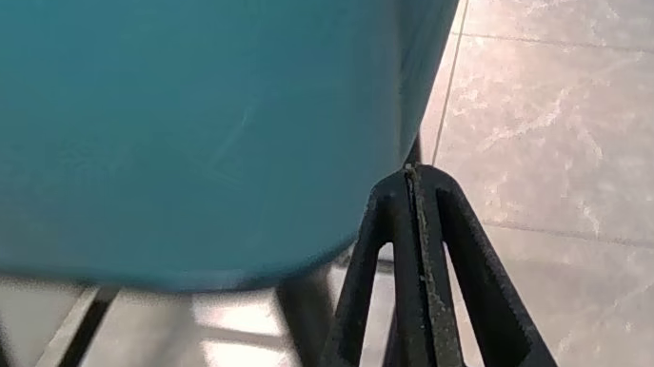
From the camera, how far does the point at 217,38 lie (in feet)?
0.557

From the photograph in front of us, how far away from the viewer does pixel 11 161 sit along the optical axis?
0.718 feet

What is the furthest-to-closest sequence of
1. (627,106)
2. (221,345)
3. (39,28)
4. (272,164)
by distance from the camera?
(627,106) > (221,345) > (272,164) > (39,28)

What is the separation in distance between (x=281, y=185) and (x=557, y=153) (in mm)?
1051

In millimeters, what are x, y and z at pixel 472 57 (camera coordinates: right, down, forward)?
(340, -292, 1430)

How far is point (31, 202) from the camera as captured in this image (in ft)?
0.783

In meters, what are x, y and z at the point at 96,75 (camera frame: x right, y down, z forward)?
(-0.065, -0.030, 0.179)

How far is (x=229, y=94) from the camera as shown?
18.4cm

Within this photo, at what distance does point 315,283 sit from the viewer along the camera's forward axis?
334 mm

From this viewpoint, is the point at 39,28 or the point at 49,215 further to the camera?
the point at 49,215

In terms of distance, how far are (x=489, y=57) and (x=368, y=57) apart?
1295 mm

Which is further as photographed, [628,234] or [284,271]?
[628,234]

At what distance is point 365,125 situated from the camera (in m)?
0.229

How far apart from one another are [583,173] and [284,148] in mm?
1036

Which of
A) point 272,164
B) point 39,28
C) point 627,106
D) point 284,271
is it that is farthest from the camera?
point 627,106

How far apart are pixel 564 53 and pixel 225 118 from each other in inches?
54.34

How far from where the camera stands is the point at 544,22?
4.994ft

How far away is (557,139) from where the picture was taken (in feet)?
3.941

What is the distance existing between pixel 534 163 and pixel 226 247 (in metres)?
1.008

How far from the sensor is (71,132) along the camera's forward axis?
7.89 inches

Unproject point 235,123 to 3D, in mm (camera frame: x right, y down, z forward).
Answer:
(-28, -18, 193)

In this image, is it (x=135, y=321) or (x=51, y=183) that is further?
(x=135, y=321)

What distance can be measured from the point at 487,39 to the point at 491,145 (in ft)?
1.318
